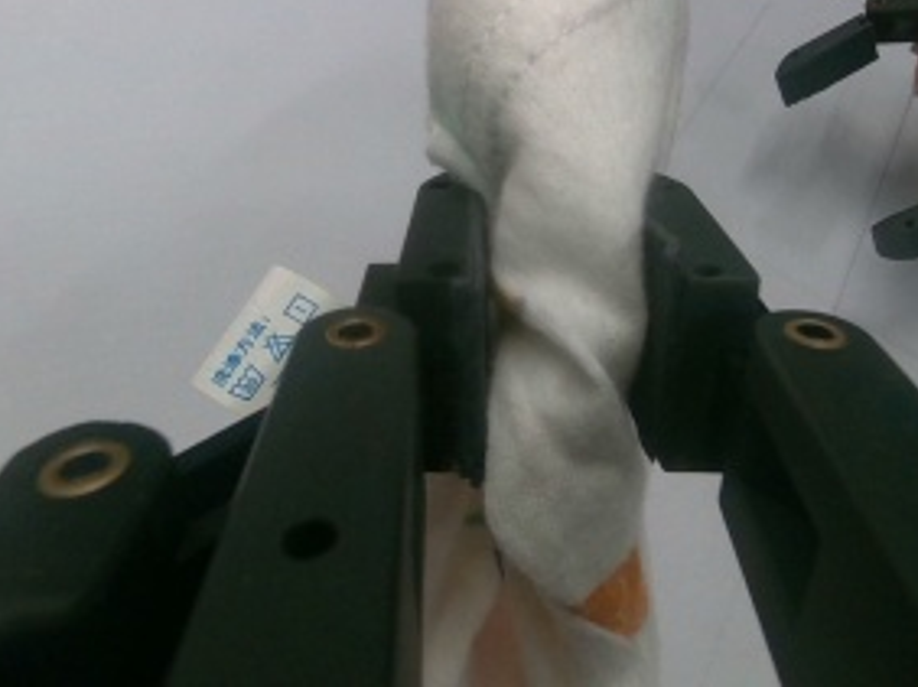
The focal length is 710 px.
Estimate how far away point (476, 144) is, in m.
0.10
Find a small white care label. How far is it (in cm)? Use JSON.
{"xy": [242, 369], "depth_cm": 21.6}
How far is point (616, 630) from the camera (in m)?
0.10
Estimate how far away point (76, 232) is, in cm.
23.1
